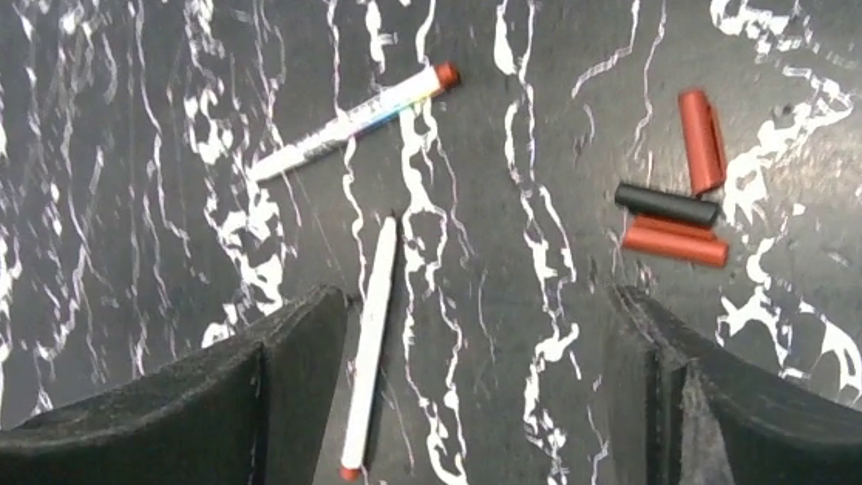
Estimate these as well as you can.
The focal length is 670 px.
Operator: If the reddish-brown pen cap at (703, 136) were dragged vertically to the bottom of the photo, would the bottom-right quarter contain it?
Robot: yes
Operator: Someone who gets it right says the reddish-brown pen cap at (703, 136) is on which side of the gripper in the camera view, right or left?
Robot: right
